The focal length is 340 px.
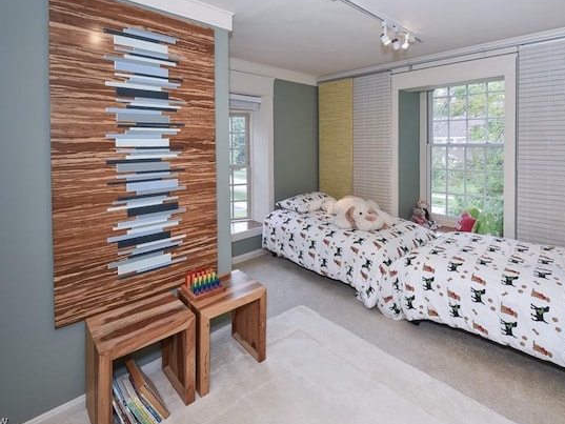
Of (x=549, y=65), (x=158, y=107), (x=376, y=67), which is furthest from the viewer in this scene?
(x=376, y=67)

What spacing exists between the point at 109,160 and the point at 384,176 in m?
3.24

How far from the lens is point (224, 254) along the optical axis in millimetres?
2558

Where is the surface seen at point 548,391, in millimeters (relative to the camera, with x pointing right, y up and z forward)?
(1518, -1025, 1929)

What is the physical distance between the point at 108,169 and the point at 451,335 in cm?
260

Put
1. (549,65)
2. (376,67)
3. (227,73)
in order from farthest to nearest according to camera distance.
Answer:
1. (376,67)
2. (549,65)
3. (227,73)

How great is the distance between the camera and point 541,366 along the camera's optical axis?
7.03 ft

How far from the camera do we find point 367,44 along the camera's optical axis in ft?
10.9

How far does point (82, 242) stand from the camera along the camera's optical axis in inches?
72.9

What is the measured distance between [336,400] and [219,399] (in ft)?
2.15

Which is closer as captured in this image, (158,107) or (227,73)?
(158,107)

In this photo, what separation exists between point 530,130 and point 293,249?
101 inches

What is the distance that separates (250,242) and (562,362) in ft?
10.5

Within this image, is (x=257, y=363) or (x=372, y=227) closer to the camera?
(x=257, y=363)

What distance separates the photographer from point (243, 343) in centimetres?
242

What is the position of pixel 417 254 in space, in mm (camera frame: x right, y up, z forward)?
(1071, -334, 2692)

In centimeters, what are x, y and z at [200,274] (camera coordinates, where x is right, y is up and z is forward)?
(-54, -41, 224)

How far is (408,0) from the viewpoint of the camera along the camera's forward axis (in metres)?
2.31

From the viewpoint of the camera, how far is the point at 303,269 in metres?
3.93

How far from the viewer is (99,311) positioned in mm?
1938

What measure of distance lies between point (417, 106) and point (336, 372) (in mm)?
3592

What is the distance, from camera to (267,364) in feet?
7.27
